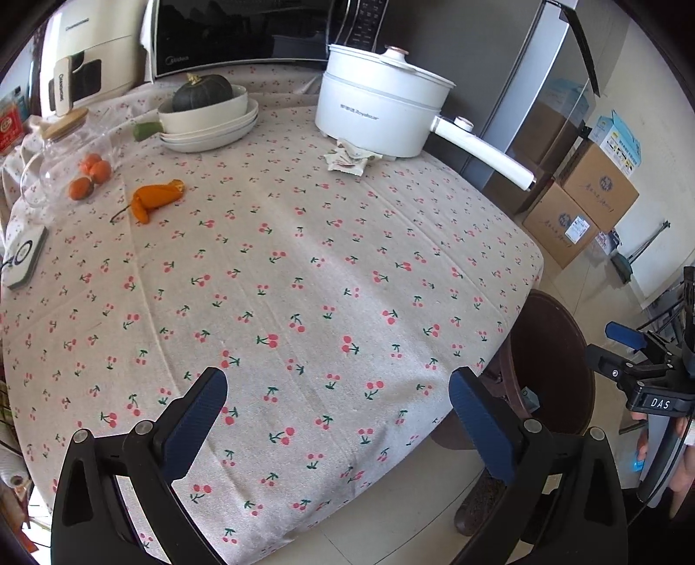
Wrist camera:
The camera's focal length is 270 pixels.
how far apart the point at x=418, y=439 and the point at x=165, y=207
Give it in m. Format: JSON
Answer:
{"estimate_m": 0.358}
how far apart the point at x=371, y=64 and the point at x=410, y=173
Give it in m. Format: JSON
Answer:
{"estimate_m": 0.200}
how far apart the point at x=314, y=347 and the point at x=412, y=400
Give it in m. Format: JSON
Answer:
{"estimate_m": 0.088}
